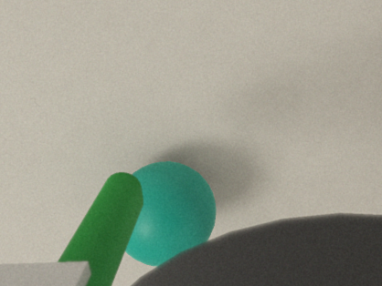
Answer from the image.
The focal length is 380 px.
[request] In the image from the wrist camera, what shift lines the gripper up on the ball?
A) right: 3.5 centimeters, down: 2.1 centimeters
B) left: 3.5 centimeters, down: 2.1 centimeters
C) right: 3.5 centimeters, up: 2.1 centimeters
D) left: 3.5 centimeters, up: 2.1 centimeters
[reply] B) left: 3.5 centimeters, down: 2.1 centimeters
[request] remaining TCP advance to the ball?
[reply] 1.8 centimeters
